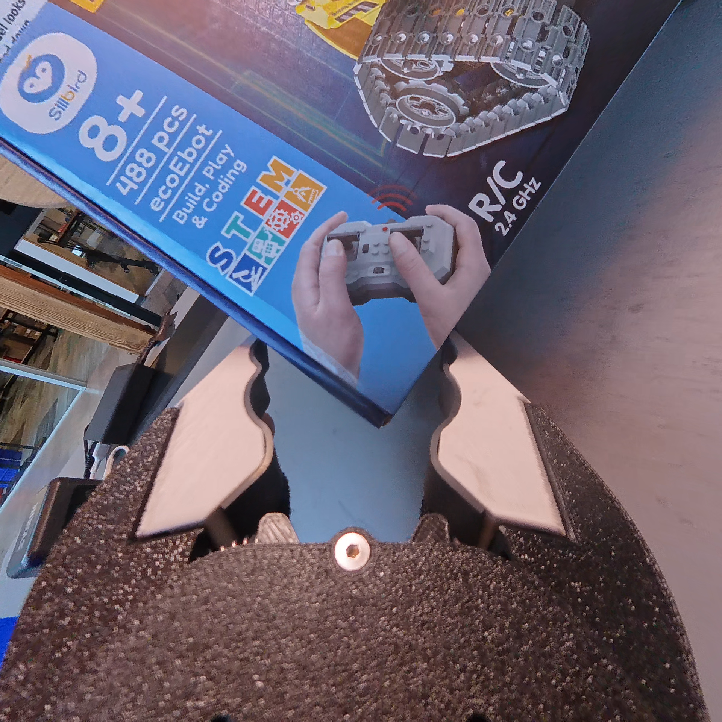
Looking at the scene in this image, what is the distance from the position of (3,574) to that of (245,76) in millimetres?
705

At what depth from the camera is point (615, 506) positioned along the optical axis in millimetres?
64

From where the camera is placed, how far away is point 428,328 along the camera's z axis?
10.9 cm

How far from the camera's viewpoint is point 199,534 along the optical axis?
59 millimetres

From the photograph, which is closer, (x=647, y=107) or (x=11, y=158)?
(x=11, y=158)

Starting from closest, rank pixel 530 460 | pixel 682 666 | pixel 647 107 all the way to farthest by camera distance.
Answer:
pixel 682 666 → pixel 530 460 → pixel 647 107

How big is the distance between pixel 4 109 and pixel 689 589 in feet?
0.94

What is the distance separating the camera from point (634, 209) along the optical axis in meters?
0.14

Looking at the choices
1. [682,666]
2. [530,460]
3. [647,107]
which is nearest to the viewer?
[682,666]

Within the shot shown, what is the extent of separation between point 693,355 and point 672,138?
0.367 feet

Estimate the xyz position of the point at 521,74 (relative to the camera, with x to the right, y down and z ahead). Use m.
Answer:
(0.057, -0.101, 0.107)

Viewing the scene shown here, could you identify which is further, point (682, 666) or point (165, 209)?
point (165, 209)

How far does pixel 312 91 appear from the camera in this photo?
0.359 ft

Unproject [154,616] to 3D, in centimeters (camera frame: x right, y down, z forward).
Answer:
(-3.0, 3.8, 4.5)

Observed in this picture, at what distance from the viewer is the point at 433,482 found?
74 mm

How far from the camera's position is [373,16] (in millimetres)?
110

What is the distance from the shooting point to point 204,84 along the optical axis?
0.11 m

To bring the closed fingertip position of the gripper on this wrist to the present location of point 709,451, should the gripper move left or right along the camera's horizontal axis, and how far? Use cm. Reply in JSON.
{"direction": "right", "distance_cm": 11.5}

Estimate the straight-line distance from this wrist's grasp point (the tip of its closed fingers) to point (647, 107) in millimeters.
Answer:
189

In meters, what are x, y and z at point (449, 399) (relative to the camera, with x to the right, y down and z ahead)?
(0.031, 0.014, 0.105)

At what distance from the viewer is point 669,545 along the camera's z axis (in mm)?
97

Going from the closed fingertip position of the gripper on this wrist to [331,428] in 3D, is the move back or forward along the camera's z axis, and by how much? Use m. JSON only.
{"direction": "forward", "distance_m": 0.044}

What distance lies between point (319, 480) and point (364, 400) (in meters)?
0.10

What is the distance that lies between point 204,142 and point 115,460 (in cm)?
39.5

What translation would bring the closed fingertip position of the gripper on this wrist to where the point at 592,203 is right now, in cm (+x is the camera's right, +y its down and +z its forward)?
(11.8, -6.6, 0.2)

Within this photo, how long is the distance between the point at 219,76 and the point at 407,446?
0.577 ft
